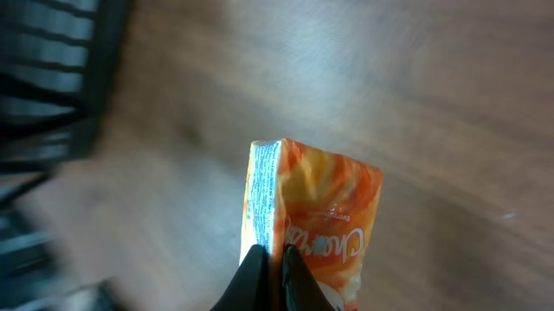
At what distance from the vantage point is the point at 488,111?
0.18 m

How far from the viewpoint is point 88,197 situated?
0.44m

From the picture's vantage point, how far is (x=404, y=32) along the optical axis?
20.0 centimetres

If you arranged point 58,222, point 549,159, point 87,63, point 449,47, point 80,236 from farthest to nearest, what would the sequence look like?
point 58,222, point 80,236, point 87,63, point 449,47, point 549,159

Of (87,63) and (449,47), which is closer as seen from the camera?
(449,47)

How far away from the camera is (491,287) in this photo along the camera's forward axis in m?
0.18

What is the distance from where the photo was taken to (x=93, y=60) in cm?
37.4

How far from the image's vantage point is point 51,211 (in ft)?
1.70

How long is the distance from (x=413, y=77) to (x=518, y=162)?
8.3 cm

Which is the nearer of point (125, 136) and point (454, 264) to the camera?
point (454, 264)

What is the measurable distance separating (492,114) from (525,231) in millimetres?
73

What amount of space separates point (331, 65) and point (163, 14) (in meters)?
0.23

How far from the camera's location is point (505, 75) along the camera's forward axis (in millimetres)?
171

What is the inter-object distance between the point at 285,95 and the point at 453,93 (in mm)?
129

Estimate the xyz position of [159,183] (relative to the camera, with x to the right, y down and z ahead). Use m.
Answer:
(-0.142, 0.035, 0.347)

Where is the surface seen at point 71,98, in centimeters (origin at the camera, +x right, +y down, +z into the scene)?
(-27.3, -7.7, 37.4)

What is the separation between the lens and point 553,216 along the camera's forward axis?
16.1 cm
